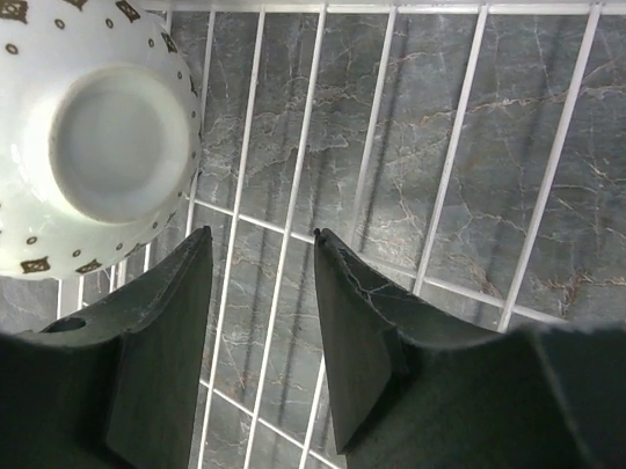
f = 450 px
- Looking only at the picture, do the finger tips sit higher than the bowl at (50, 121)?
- no
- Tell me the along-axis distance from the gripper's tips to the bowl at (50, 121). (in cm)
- 0.7 cm
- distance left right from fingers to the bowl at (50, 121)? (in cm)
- left: 5.5 cm
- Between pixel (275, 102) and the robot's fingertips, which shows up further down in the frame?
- the robot's fingertips
